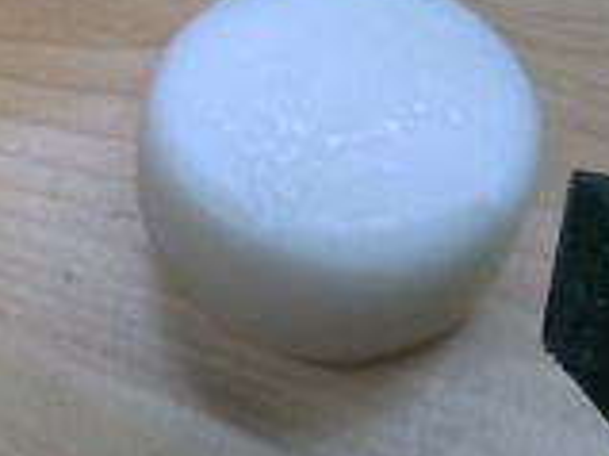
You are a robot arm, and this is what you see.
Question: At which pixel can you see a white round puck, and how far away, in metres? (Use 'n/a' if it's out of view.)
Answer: (342, 155), 0.127 m

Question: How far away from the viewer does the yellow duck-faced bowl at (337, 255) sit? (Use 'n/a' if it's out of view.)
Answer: n/a

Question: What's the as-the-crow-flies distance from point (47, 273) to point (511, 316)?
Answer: I get 0.085 m.

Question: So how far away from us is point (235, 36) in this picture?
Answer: It's roughly 0.137 m from the lens.

